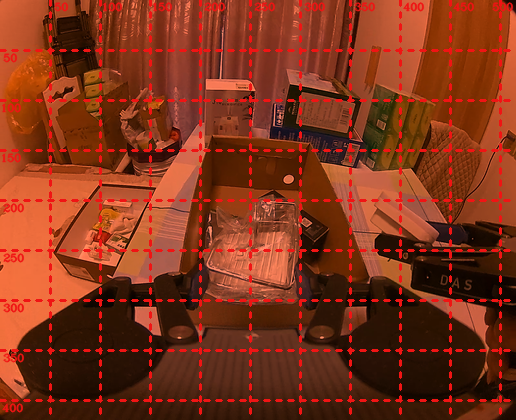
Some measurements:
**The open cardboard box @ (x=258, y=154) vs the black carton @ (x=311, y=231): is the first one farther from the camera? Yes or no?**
yes

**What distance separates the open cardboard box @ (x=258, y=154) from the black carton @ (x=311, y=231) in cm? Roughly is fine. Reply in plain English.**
Close to 22 cm.

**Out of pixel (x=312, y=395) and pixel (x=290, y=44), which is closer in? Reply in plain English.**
Pretty sure it's pixel (x=312, y=395).

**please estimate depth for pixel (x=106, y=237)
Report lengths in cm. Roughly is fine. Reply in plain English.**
The depth is 71 cm.

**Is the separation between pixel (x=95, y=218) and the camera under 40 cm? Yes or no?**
no

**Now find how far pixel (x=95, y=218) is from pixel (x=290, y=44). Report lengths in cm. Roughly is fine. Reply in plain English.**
Best guess: 148 cm.

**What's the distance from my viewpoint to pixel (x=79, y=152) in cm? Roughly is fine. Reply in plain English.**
99 cm or so.

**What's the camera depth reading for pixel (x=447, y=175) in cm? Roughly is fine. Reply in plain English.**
80 cm.

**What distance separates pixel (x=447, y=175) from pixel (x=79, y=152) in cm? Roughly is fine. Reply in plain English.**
Roughly 177 cm in a straight line.

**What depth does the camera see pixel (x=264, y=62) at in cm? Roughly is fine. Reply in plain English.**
Its depth is about 140 cm.

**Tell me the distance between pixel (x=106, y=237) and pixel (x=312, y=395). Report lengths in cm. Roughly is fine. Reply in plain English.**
It comes to 85 cm.

